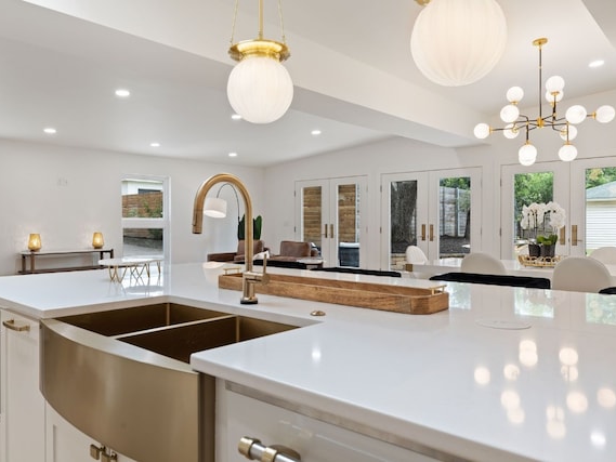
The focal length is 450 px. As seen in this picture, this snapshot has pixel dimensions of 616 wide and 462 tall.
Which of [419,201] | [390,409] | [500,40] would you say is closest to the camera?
[390,409]

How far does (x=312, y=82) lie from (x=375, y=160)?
437 centimetres

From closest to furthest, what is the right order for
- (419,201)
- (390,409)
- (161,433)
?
1. (390,409)
2. (161,433)
3. (419,201)

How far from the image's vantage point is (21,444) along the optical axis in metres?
1.49

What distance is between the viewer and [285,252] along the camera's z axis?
26.2ft

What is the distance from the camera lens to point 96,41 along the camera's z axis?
2.43 metres

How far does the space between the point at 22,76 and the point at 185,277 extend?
3.01 meters

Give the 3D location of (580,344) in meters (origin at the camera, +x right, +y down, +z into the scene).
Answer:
(0.59, 0.25, 0.97)

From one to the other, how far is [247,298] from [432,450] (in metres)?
0.93

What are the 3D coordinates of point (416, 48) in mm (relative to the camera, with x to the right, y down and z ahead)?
(373, -631, 1544)

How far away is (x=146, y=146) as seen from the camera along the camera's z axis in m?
6.83

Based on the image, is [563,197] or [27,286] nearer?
[27,286]

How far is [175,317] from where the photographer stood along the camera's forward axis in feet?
5.45

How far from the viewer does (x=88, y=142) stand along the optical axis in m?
6.34

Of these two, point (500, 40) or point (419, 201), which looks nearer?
point (500, 40)

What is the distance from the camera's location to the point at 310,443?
2.38ft

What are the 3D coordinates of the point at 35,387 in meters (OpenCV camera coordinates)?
(-0.87, 0.50, 1.41)

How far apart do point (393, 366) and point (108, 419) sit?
2.27 ft

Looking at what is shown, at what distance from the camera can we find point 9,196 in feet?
19.9

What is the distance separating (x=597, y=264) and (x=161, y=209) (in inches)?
268

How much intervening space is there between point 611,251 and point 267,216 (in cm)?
631

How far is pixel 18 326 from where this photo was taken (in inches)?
57.8

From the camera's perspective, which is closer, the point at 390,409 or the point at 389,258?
the point at 390,409
